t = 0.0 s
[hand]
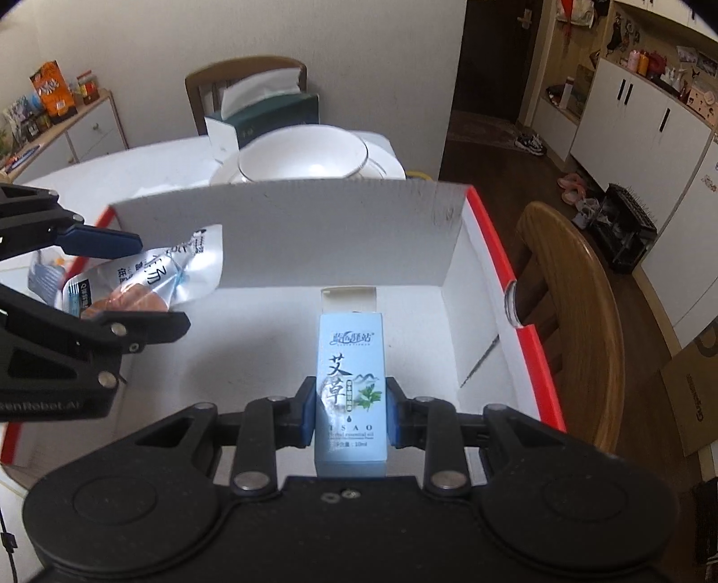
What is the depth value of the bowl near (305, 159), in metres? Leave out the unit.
0.305
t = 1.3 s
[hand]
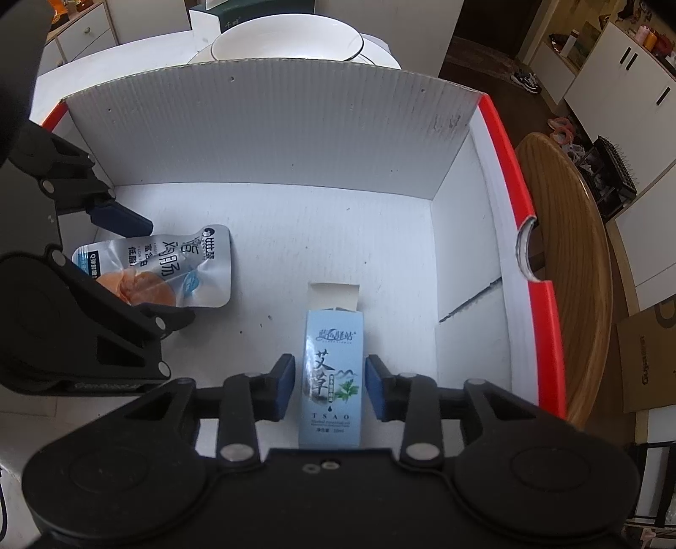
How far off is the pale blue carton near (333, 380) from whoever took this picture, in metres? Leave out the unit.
0.150
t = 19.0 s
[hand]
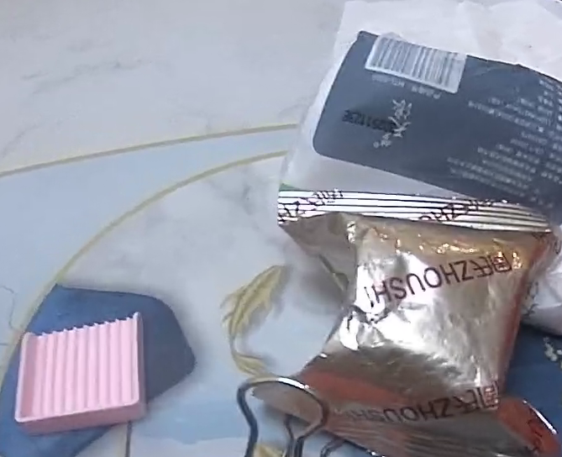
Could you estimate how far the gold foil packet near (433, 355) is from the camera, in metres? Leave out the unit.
0.156
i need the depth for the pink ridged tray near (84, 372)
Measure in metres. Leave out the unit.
0.197
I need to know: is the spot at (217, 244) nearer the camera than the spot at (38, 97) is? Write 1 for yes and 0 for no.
1
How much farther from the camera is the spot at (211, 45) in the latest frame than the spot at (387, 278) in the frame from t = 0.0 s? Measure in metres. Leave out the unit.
0.081
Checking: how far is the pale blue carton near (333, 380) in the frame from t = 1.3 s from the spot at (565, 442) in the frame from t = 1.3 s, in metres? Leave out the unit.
0.113
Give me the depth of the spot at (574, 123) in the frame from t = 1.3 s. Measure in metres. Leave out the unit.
1.455
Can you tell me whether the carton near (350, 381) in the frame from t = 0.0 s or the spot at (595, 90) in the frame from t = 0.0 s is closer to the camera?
carton near (350, 381) in the frame from t = 0.0 s
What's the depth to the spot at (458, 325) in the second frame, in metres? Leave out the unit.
0.167
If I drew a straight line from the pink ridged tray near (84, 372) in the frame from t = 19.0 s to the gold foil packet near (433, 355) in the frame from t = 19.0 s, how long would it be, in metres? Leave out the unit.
0.114
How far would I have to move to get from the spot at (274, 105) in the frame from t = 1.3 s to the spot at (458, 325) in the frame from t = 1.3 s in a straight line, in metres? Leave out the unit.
0.166
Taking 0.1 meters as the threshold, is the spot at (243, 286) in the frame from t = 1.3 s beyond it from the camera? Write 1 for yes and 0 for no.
1
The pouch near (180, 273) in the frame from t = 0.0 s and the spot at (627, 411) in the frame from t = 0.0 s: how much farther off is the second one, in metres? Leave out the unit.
0.763
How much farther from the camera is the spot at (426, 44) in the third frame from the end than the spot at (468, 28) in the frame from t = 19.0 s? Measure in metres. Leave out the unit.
0.466
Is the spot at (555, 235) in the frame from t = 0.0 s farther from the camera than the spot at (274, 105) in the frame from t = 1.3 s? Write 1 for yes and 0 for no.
1
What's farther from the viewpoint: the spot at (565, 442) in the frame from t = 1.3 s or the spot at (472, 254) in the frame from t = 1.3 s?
spot at (472, 254) in the frame from t = 1.3 s
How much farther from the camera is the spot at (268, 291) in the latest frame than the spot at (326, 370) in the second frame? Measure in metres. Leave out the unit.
0.074
